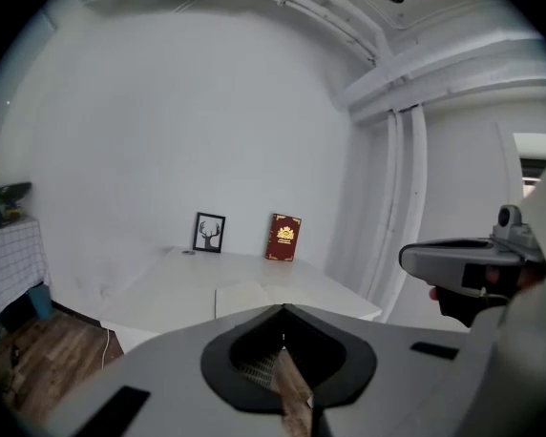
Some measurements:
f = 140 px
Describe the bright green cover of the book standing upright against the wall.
The upright book's cover is not green; it is dark red with gold decoration.

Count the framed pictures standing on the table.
There is one framed picture on the table.

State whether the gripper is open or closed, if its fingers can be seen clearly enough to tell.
The gripper's fingers can't be seen clearly enough to tell whether it is open or closed.

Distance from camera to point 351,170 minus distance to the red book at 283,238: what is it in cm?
19.5

